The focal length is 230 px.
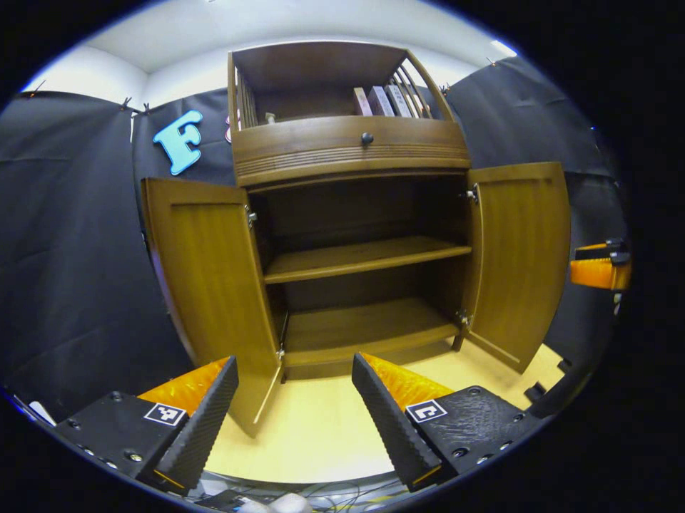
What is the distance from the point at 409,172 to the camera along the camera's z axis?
46.4 cm

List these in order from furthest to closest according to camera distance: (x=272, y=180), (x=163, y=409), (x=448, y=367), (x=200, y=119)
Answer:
1. (x=200, y=119)
2. (x=448, y=367)
3. (x=272, y=180)
4. (x=163, y=409)

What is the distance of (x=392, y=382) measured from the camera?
0.338ft

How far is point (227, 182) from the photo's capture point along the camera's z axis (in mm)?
787

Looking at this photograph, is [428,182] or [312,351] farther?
[428,182]

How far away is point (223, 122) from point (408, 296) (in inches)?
45.44

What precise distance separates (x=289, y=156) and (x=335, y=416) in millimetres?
671

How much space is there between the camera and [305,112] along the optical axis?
711mm

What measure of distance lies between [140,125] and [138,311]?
99.8 cm

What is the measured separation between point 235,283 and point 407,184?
737 mm

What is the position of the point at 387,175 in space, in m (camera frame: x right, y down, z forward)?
(0.104, -0.196, 0.462)

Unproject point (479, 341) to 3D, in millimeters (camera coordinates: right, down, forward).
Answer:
(386, 252, 499)

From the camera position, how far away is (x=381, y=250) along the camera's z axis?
63.2cm

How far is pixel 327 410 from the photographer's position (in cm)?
44.3

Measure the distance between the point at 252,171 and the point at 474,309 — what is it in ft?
2.17

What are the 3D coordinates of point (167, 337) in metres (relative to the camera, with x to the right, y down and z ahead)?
(-0.725, 0.403, 0.702)

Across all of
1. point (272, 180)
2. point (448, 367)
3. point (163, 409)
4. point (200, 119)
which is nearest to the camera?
point (163, 409)

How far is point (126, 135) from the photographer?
0.51m

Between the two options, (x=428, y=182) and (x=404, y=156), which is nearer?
(x=404, y=156)

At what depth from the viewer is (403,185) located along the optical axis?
0.81 metres

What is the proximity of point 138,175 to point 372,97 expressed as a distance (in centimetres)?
102.2

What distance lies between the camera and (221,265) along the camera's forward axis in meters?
0.29

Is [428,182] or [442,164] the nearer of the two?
[442,164]
